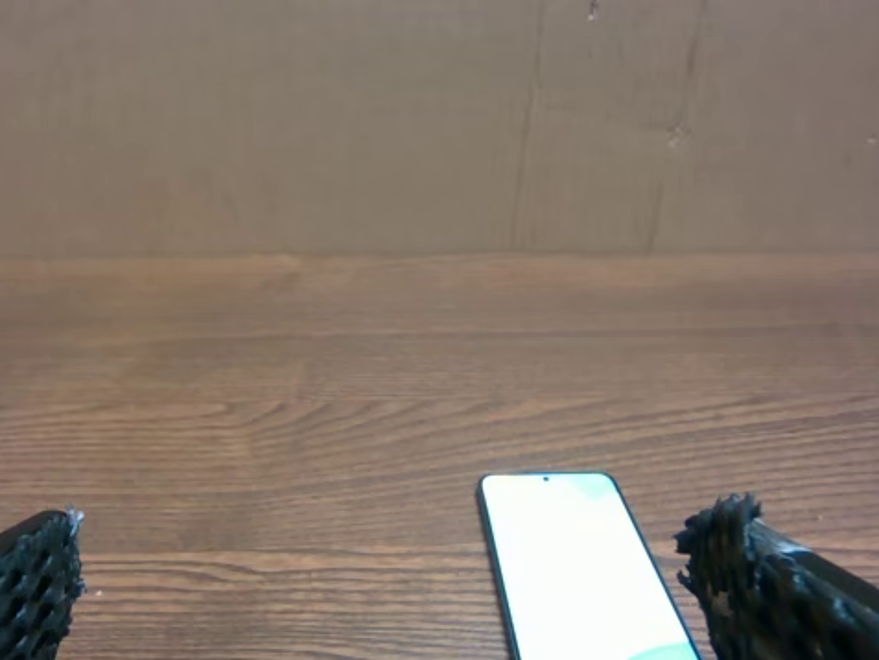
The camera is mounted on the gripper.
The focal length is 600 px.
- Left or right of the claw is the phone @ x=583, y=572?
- Right.
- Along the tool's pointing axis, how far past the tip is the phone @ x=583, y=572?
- Around 12.9 cm.
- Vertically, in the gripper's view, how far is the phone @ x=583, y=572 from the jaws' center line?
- Down 14.9 cm.
